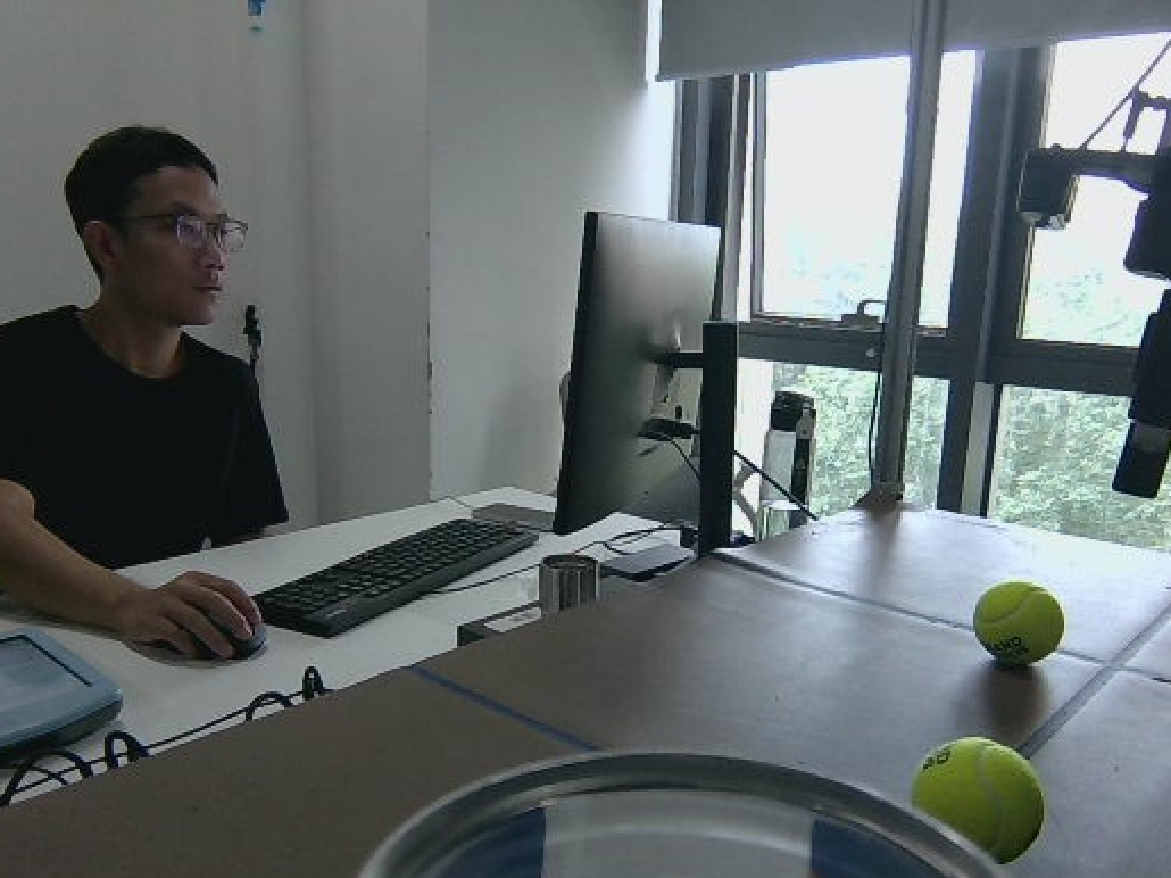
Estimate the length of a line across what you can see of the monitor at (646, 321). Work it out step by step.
Actual size ≈ 32.3 cm
Endpoints: (629, 510), (656, 220)
Apparent size = √((656 − 629)² + (510 − 220)²) = 291 px
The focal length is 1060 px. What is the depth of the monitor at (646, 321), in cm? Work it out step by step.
Depth = focal length × actual size ÷ apparent size = 1060 × 32.3 ÷ 291 = 117.7 cm
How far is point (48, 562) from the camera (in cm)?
115.8
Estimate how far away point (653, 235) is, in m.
1.147
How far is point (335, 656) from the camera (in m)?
1.084
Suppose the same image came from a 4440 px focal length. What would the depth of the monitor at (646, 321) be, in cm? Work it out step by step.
Depth = focal length × actual size ÷ apparent size = 4440 × 32.3 ÷ 291 = 492.8 cm
